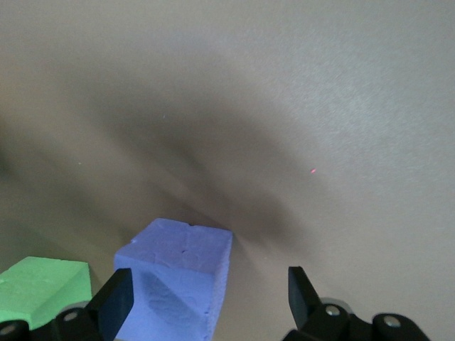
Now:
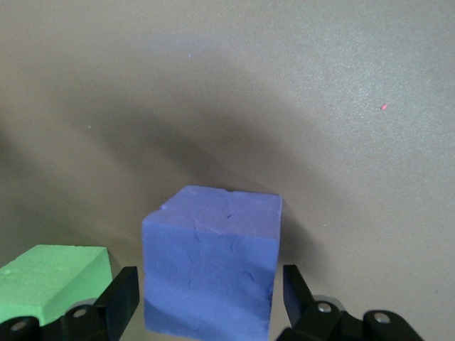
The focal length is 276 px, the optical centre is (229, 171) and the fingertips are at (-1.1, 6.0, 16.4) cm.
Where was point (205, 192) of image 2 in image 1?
[170, 226]
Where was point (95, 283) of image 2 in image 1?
[76, 294]
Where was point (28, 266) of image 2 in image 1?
[19, 277]
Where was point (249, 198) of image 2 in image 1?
[205, 233]
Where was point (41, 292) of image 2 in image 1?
[30, 301]
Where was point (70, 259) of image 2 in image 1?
[55, 272]
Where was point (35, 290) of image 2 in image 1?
[24, 299]
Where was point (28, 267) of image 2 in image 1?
[19, 277]
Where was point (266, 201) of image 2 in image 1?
[218, 236]
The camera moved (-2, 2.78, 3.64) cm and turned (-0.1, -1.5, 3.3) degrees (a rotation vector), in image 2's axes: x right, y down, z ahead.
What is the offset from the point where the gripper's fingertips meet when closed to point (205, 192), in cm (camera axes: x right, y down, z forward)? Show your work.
Match in image 1: (170, 226)
Lens distortion: small
With the camera's turn undone = (170, 226) rotated by (0.1, 1.5, -3.3) degrees = (181, 228)
Shift in y = 228 − 192 = 36 px
Pixels from centre = 228 − 171 = 57 px
Depth = (focal length × move down − pixels from centre × move ahead) ÷ shift = (276 × 2.78 − 57 × 3.64) ÷ 36 = (767.28 − 207.48) ÷ 36 = 559.8 ÷ 36 = 15.5 cm
Right of the camera = (x − centre x) × depth ÷ focal length = (205 − 229) × 15.5 ÷ 276 = -1.3 cm
Down from the camera = (y − centre y) × depth ÷ focal length = (192 − 171) × 15.5 ÷ 276 = 1.2 cm
Offset = (right, down, depth) − fingertips = (-1.3, 1.2, 15.5) − (-1.1, 6.0, 16.4) = (-0.2, -4.8, -0.9) cm
Between the fingers? no
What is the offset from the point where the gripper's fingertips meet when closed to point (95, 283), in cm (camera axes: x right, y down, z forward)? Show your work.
Match in image 1: (76, 294)
Lens distortion: small, but the point shifts too little to triangulate reliably
Depth by eye ≈ 18.5 cm
Right of the camera ≈ -9.1 cm
Down from the camera ≈ 7.6 cm
Offset = (right, down, depth) − fingertips = (-9.1, 7.6, 18.5) − (-1.1, 6.0, 16.4) = (-8.0, 1.6, 2.1) cm
Between the fingers? no
